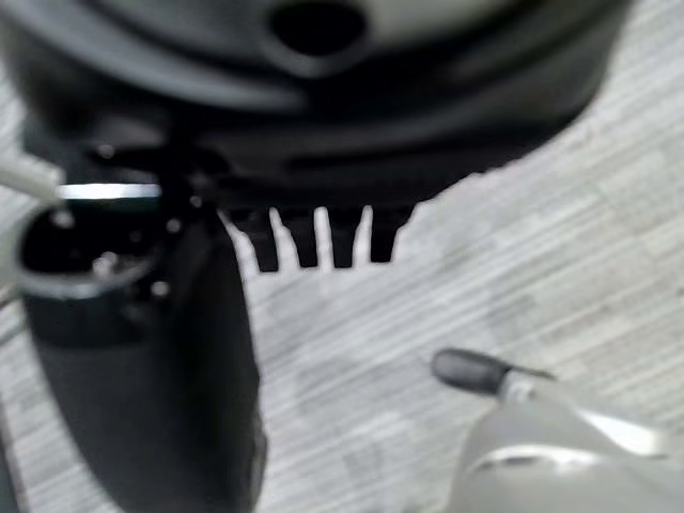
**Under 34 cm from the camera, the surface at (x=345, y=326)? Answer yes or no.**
no

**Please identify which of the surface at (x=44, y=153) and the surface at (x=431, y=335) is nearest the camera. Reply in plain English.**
Of the surface at (x=44, y=153) and the surface at (x=431, y=335), nearest the camera position is the surface at (x=44, y=153).

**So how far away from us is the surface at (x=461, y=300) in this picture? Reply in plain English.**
The distance from the camera to the surface at (x=461, y=300) is 61.6 cm.

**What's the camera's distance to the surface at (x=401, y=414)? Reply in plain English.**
The estimated depth of the surface at (x=401, y=414) from the camera is 59.9 cm.

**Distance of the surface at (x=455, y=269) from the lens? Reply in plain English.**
The camera is separated from the surface at (x=455, y=269) by 62.3 cm.

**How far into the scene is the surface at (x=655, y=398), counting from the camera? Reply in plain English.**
The surface at (x=655, y=398) sits 51.9 cm from the camera.

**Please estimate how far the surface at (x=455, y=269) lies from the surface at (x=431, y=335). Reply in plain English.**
The Euclidean distance from the surface at (x=455, y=269) to the surface at (x=431, y=335) measures 13.4 cm.

